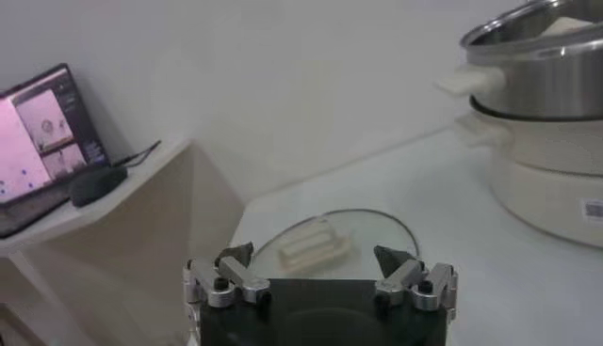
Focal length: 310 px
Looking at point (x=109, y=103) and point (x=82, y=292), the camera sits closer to point (x=109, y=103).
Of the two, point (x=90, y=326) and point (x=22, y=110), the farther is point (x=90, y=326).
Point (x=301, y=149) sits 72.3 centimetres from the camera.
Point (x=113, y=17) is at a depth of 63.2 centimetres.
